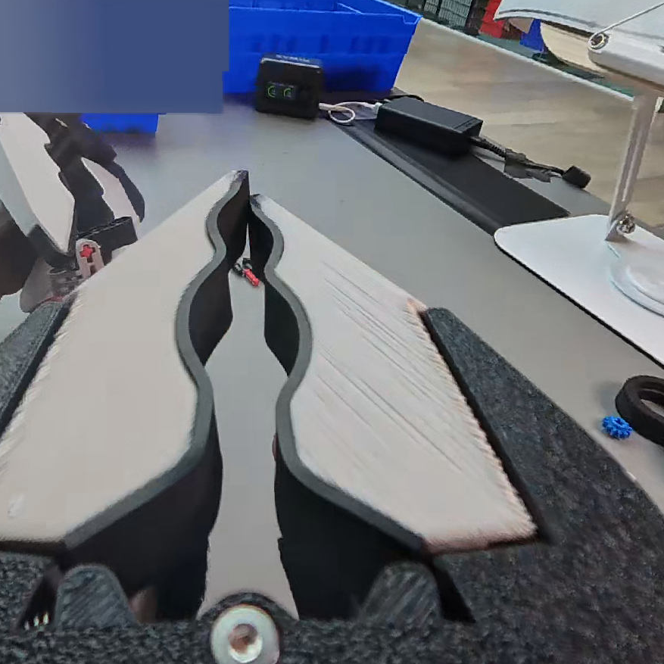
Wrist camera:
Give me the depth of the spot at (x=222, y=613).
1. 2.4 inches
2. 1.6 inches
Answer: 1
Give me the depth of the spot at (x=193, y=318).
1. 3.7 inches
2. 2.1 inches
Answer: 1
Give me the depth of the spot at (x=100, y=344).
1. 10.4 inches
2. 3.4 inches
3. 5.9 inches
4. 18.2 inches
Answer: 2
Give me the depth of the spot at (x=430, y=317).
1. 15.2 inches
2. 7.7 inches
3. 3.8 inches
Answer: 3
